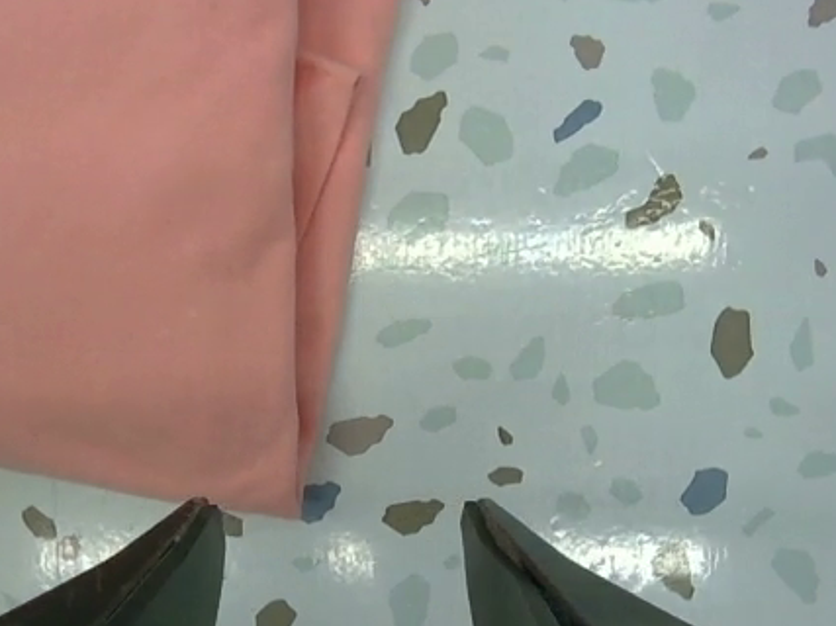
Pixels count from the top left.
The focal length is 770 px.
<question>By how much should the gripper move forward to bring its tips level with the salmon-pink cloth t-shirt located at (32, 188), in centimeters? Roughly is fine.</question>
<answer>The axial distance from the jaws to the salmon-pink cloth t-shirt is 10 centimetres.</answer>
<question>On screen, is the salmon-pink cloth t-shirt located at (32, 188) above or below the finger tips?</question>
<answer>The salmon-pink cloth t-shirt located at (32, 188) appears above the finger tips in the picture.</answer>
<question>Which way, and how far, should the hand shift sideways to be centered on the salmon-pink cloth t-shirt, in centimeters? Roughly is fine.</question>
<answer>Relative to the jaws, the side-to-side position of the salmon-pink cloth t-shirt is 9 centimetres to the left.</answer>
